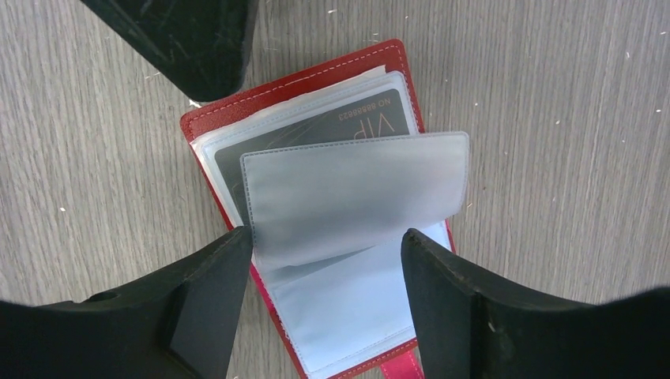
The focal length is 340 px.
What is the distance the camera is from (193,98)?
7.3 centimetres

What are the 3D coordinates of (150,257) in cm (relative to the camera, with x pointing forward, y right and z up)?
(15.5, -8.3, -2.9)

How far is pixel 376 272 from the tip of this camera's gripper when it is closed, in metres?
0.041

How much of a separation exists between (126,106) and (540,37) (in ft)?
0.658

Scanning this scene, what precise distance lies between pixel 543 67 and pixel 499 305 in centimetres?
16.4

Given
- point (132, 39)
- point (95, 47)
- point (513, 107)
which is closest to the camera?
point (132, 39)

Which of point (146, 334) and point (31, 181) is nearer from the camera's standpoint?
point (146, 334)

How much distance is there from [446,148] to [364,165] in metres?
0.038

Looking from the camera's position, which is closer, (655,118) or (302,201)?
(302,201)

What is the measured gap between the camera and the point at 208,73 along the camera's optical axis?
67mm

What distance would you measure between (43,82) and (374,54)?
135 mm

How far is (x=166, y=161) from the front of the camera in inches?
5.84

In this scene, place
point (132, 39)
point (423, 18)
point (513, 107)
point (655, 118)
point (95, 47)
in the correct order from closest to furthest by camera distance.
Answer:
1. point (132, 39)
2. point (95, 47)
3. point (423, 18)
4. point (513, 107)
5. point (655, 118)

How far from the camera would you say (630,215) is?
21.4 centimetres

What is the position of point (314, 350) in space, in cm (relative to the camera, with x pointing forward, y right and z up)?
(17.5, -0.9, -8.1)

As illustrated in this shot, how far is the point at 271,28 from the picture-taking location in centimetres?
14.6

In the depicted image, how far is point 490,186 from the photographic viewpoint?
0.187m

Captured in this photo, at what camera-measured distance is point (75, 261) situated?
149 millimetres

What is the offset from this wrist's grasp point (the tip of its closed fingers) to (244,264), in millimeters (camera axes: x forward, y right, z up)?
(-10, -32, -11)

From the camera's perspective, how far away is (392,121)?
0.520ft

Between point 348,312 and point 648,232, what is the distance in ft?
0.677

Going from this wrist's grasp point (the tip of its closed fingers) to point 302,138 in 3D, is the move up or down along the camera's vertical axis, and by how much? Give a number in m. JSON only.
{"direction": "up", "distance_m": 0.042}

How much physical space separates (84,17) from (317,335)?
0.171 m

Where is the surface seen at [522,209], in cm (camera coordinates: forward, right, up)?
(19.5, 11.0, -0.9)

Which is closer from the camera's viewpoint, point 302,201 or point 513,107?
point 302,201

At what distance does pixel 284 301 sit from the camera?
16.5 cm

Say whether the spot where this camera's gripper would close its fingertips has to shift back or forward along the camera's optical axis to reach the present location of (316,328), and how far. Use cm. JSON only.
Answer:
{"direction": "forward", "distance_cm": 2.2}
